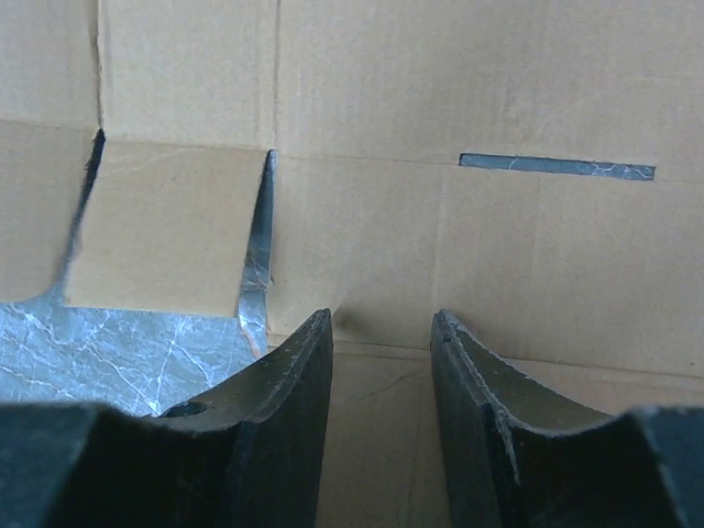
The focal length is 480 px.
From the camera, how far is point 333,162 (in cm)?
15.2

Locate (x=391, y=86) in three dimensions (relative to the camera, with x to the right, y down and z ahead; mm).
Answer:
(12, -55, 147)

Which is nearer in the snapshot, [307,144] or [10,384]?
[307,144]

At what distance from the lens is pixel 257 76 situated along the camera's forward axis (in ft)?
0.51

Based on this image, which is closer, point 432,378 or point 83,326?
point 432,378

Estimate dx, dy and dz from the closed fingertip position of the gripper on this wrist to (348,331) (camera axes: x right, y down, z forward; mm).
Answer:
(-10, 5, 5)

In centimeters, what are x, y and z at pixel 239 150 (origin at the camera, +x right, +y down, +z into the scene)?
(-3.6, -3.7, 15.7)

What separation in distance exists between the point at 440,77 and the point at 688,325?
0.11m

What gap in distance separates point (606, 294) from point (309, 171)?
100 millimetres

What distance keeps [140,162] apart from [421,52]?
97 mm

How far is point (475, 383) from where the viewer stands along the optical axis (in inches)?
3.39

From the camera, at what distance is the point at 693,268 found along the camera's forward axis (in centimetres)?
13.4

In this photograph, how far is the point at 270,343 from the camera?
0.16 meters

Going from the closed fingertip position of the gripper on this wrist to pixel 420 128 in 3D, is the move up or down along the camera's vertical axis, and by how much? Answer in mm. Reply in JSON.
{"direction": "up", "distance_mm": 59}

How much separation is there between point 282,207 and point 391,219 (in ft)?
0.12

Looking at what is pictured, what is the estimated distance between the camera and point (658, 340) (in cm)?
13.7

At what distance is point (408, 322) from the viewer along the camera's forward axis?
151mm

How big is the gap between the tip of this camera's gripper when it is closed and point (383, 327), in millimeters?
4

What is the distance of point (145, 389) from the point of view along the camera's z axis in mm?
171

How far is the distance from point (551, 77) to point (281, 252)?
99 mm

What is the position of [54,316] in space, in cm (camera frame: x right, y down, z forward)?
(-10.6, 1.9, 17.6)

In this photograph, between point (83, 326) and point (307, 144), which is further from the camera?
point (83, 326)

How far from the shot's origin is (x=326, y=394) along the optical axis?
0.406 ft

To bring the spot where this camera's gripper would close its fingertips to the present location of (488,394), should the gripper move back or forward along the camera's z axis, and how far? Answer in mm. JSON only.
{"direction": "back", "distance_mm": 69}

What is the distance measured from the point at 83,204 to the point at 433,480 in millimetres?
146
